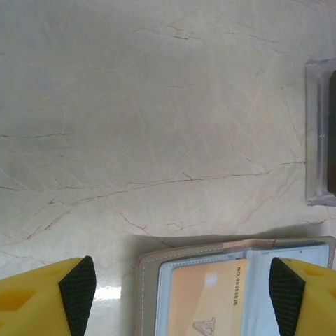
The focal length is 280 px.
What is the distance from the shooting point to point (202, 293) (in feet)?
0.53

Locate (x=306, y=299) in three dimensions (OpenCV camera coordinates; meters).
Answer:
(0.035, 0.033, 0.067)

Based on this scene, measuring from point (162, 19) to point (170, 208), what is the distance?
0.10m

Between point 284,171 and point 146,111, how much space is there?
11.0 centimetres

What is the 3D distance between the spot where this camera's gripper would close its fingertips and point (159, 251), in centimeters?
6.7

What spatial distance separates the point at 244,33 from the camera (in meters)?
0.17

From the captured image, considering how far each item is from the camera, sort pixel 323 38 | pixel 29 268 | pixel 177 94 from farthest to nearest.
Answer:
pixel 323 38 → pixel 177 94 → pixel 29 268

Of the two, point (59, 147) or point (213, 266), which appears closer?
point (59, 147)

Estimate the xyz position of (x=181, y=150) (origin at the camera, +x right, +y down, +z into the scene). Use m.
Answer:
(0.008, -0.010, 0.158)

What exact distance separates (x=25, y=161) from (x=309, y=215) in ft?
0.65

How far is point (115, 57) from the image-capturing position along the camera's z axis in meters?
0.14

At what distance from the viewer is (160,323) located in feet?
0.51

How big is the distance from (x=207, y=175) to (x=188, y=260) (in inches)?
2.02

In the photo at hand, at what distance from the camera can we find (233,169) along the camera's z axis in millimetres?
174

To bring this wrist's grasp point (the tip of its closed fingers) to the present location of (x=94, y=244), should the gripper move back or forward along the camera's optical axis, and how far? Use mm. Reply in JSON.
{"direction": "forward", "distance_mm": 50}

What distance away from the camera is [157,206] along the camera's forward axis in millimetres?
156

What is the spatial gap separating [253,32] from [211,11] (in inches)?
1.27

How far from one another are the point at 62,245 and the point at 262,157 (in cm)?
13.3

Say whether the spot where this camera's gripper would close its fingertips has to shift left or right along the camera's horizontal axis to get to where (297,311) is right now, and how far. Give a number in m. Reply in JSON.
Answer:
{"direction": "right", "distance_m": 0.030}

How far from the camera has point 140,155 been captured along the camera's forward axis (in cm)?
14.9

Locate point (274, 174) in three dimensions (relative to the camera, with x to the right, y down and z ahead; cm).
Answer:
(7.4, 0.5, 18.9)

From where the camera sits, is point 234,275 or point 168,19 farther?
point 234,275

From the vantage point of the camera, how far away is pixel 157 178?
15.4 cm

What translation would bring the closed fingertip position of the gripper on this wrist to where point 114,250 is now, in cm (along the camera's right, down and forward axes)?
(-3.3, 0.8, 5.5)

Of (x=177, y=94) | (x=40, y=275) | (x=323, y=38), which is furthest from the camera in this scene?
(x=323, y=38)

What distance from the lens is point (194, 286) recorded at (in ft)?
0.52

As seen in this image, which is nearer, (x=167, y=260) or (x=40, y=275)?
(x=40, y=275)
